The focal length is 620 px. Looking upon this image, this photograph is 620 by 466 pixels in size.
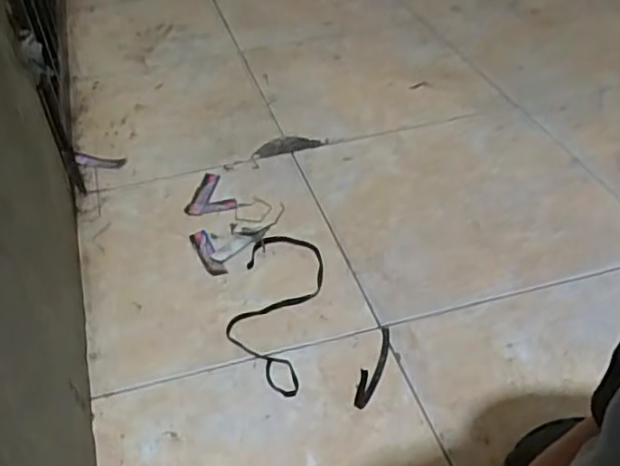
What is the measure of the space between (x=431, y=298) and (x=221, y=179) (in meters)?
0.384

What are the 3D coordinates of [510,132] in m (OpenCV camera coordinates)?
(0.331, -0.163, 1.078)

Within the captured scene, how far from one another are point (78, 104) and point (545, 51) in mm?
936

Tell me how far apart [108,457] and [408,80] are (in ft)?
2.862

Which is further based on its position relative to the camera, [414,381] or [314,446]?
[414,381]

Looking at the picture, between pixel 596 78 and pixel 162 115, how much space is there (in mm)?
820

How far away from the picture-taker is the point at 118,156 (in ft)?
3.415

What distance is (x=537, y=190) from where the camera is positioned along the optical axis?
36.55 inches

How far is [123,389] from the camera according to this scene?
0.682 meters

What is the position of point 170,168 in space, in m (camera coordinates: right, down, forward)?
(-0.221, -0.099, 0.991)

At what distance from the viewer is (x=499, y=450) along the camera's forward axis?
1.964ft

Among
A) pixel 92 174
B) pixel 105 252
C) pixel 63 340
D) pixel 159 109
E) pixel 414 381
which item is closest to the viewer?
pixel 63 340

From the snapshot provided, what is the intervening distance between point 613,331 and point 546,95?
593mm

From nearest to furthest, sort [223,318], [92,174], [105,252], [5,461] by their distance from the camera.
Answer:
[5,461] → [223,318] → [105,252] → [92,174]

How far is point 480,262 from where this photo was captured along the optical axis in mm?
818

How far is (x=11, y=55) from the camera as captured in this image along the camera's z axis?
68.2cm

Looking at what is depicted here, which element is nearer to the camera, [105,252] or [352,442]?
[352,442]

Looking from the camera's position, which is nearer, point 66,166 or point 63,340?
point 63,340

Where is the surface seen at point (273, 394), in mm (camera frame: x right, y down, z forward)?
(-40, 177, 667)

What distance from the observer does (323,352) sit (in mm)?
712

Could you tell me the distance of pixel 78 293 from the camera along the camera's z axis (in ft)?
2.443

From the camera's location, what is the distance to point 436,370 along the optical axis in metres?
0.695

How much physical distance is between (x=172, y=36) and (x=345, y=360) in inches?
38.72
